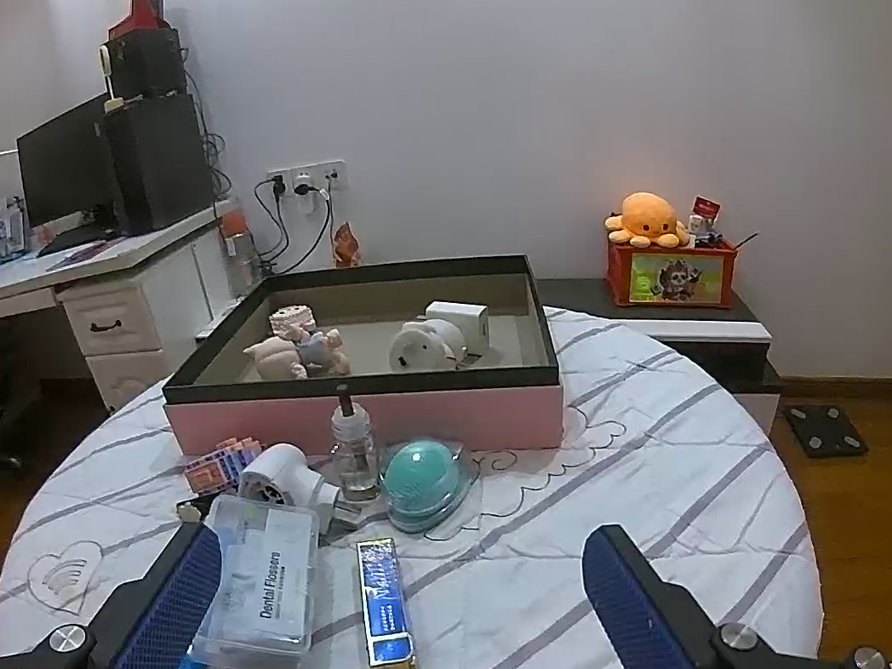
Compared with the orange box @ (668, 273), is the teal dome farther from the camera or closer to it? Closer
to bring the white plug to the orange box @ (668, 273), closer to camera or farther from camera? Farther
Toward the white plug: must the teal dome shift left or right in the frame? Left
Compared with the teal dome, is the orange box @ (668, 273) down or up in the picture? Up
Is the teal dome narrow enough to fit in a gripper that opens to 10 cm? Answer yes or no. Yes
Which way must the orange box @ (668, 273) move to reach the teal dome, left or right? Left
